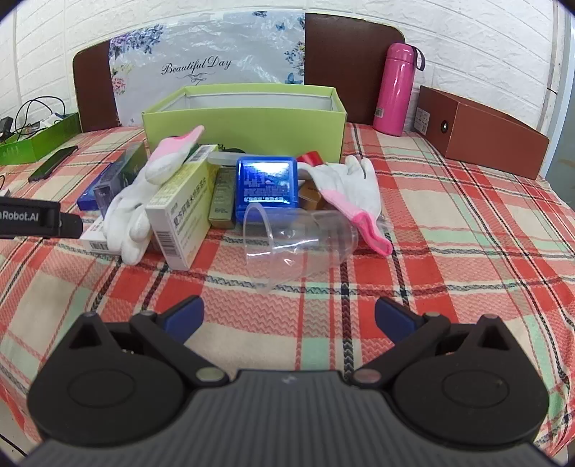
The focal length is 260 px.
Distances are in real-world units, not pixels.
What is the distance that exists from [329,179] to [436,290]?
0.146 m

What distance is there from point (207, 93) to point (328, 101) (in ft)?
0.726

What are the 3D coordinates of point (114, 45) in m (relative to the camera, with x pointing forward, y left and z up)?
(0.435, 0.434, 0.465)

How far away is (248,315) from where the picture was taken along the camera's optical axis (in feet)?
0.608

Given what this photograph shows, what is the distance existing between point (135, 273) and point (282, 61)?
492 millimetres

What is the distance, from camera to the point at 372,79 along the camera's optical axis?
48.3 centimetres

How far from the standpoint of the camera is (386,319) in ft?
0.362

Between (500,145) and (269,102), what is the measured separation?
17.84 inches

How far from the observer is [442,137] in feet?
1.362

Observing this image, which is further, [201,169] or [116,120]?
[116,120]

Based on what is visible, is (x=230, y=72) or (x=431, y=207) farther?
(x=230, y=72)

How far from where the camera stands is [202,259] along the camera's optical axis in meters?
0.226

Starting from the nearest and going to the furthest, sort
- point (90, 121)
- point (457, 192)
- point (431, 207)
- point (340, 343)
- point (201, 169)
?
point (340, 343)
point (201, 169)
point (431, 207)
point (457, 192)
point (90, 121)

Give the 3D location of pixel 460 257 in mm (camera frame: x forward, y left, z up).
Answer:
(234, -178, -26)

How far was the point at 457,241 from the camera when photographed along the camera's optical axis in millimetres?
254

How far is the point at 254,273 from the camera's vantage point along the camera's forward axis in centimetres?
21.7

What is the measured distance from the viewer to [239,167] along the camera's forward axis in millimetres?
230

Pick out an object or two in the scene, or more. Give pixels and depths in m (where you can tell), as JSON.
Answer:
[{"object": "clear plastic cup", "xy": [295, 244]}, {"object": "brown box", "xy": [482, 133], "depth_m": 0.368}, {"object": "yellow-white box", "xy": [183, 212], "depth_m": 0.202}, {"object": "pink bottle", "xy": [395, 90], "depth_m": 0.435}, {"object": "open light-green box", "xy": [244, 126], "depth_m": 0.319}, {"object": "shiny blue case", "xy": [266, 183], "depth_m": 0.227}]
